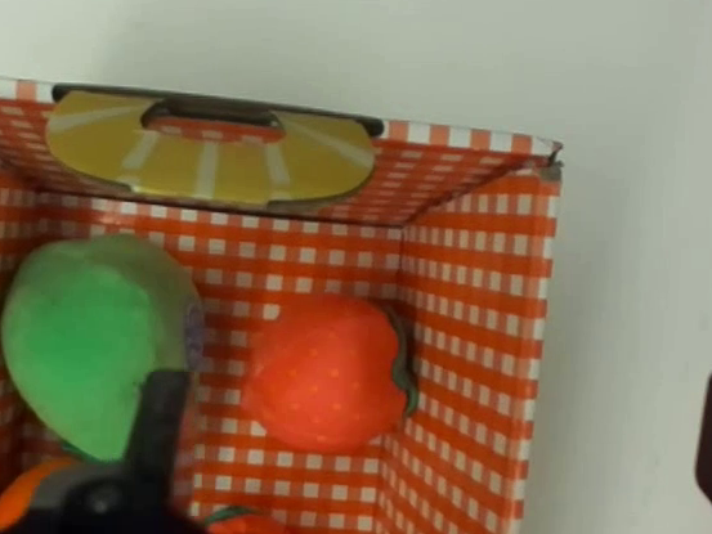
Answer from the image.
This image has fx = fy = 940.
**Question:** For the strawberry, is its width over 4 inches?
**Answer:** no

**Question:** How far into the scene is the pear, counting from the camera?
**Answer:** approximately 11 inches

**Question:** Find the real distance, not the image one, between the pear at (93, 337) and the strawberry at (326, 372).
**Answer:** approximately 3 inches

